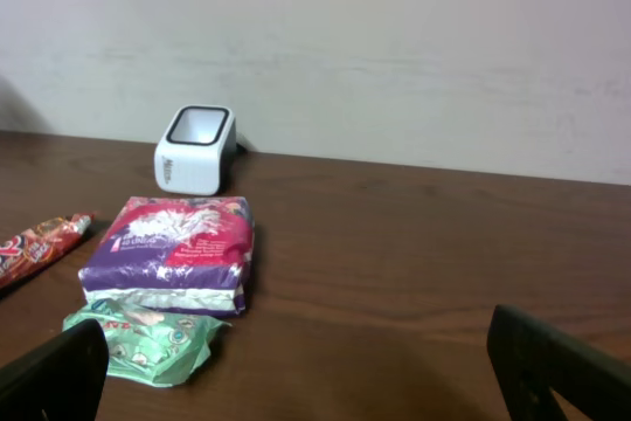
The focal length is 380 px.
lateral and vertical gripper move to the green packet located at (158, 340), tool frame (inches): left: 3 / down: 5
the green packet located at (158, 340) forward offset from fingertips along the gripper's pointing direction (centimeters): 12
